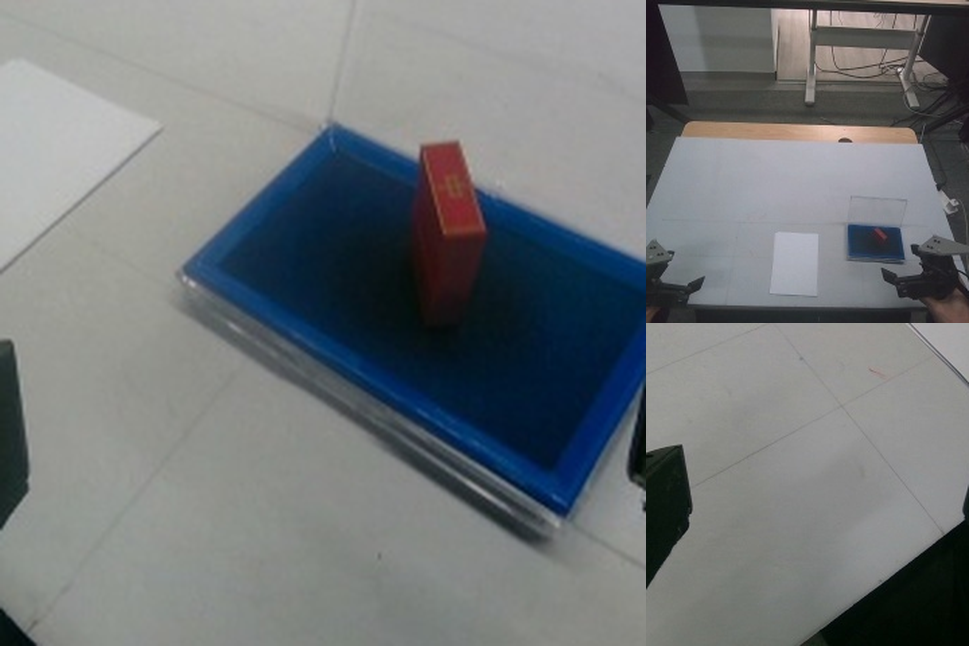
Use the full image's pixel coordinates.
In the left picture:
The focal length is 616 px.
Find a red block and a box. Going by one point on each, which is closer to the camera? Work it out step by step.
Red block: at (446, 232), depth ≈ 14.8 cm
Box: at (350, 367), depth ≈ 17.8 cm
Depths: 14.8 < 17.8
Closer to the camera: red block
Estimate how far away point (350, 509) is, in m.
0.174
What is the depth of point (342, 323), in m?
0.187
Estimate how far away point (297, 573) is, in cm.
16.6
